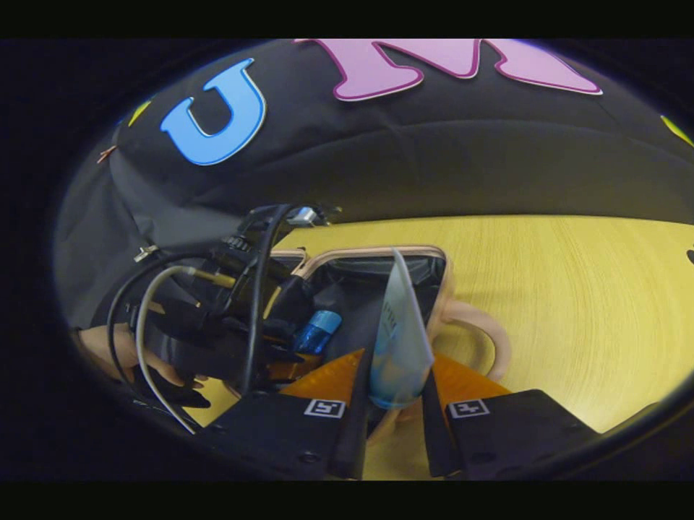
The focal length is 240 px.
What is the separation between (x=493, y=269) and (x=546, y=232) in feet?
0.437

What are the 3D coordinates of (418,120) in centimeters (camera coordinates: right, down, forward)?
(8.4, -21.4, 24.2)

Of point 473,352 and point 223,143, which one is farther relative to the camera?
point 223,143

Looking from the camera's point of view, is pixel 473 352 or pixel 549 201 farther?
pixel 549 201

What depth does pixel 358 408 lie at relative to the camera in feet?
0.225

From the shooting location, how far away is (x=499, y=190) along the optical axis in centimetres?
29.1

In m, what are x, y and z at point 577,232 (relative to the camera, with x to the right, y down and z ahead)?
(0.360, -0.056, 0.222)

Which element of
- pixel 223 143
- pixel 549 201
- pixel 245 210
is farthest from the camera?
pixel 245 210

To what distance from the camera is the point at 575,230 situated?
8.99 inches

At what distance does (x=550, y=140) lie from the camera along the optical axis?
0.566 feet

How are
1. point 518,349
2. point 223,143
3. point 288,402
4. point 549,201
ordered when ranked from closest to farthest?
point 288,402, point 518,349, point 549,201, point 223,143

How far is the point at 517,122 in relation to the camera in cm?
17.9

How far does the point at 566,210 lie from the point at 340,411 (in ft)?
1.480

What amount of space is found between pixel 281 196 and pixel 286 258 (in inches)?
6.58

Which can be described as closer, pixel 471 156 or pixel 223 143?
pixel 471 156

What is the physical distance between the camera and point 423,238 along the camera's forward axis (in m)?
0.378

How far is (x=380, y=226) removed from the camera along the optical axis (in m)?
0.467

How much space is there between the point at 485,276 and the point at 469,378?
22.4 cm

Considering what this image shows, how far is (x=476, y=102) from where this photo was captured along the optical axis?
18.4 centimetres

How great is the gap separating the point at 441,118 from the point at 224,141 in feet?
1.303

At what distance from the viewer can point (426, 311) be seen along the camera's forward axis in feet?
0.815

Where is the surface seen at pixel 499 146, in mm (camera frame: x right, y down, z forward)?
(198, -181, 226)

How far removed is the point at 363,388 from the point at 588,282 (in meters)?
0.306
